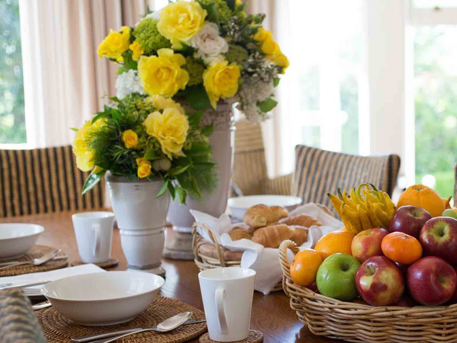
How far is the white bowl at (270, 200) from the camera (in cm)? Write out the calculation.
Edge pixels: (227, 210), (301, 198)
Physical span ~ 19.0 cm
Apparent span = sqrt((301 - 227)**2 + (210 - 198)**2) = 75 px
Focal length ~ 1370 px
Depth = focal length * physical span / apparent span = 1370 * 19.0 / 75 = 347.1 cm
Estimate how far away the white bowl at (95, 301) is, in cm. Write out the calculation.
Edge pixels: (44, 295), (164, 280)
Physical span ~ 20.3 cm
Apparent span = sqrt((164 - 44)**2 + (295 - 280)**2) = 121 px
Depth = focal length * physical span / apparent span = 1370 * 20.3 / 121 = 229.8 cm
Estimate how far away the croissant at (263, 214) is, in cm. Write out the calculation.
Edge pixels: (243, 220), (287, 210)
Physical span ~ 9.1 cm
Apparent span = sqrt((287 - 243)**2 + (220 - 210)**2) = 45 px
Depth = focal length * physical span / apparent span = 1370 * 9.1 / 45 = 277.0 cm
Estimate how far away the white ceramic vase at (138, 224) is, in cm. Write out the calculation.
Edge pixels: (138, 178), (138, 270)
Physical span ~ 17.7 cm
Apparent span = 270 - 178 = 92 px
Depth = focal length * physical span / apparent span = 1370 * 17.7 / 92 = 263.6 cm
